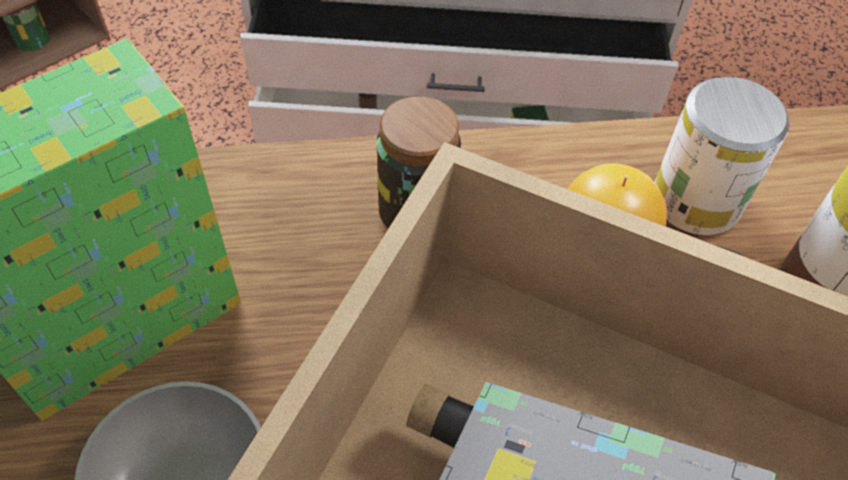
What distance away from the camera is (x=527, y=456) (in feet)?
1.593

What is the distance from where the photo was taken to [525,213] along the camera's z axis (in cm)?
56.6

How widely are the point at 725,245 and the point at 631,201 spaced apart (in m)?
0.119

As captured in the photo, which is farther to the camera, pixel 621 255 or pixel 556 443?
pixel 621 255

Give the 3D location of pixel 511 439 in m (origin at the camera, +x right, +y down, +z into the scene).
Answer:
(0.052, 0.118, 0.495)

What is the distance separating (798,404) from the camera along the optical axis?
1.927 feet

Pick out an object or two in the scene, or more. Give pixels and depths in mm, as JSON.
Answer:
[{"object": "box", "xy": [101, 228], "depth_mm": 483}]

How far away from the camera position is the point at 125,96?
18.22 inches

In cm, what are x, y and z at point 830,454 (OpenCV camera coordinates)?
(27.7, 14.6, 57.1)

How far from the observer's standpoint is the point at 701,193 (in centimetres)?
63.7

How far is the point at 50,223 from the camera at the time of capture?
456 millimetres

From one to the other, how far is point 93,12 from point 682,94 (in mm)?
1328

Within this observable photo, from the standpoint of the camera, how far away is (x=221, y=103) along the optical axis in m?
1.804

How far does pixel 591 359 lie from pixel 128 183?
1.115 ft

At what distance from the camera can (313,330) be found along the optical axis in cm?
61.9

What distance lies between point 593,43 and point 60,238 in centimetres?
139.5

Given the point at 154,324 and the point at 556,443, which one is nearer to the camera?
the point at 556,443

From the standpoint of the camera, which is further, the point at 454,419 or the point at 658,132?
the point at 658,132
